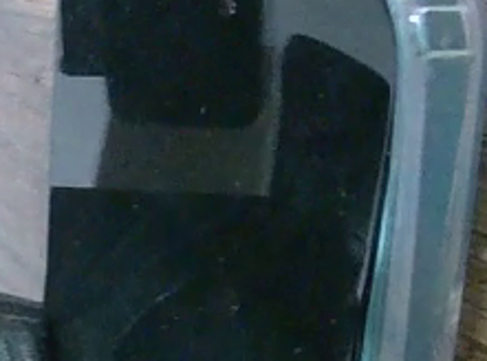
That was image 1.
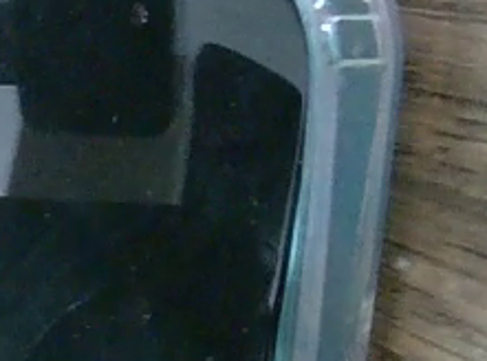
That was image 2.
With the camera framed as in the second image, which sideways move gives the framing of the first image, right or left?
Left
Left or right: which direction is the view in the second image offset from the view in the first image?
Right
